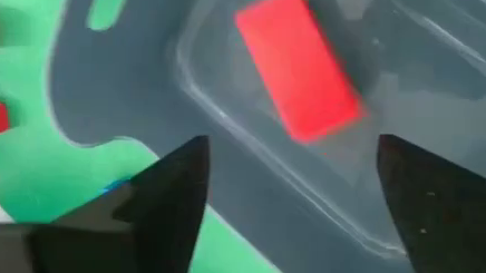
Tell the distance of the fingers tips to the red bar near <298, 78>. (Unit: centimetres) roughly 4.9 centimetres
